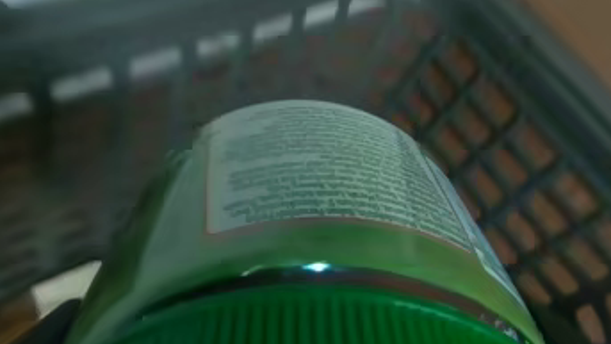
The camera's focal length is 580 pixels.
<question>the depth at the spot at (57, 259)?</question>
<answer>14.1 in.</answer>
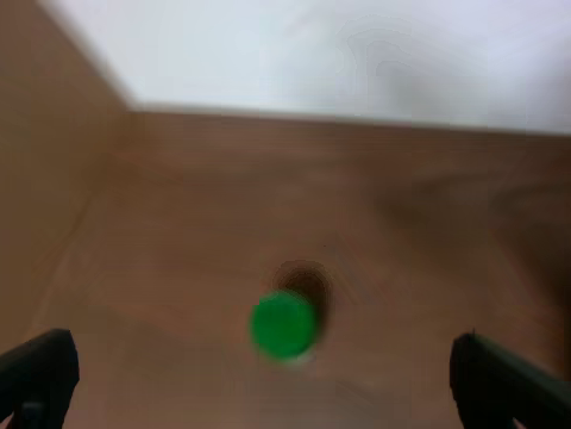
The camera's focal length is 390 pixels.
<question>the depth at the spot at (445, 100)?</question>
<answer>20.0 in.</answer>
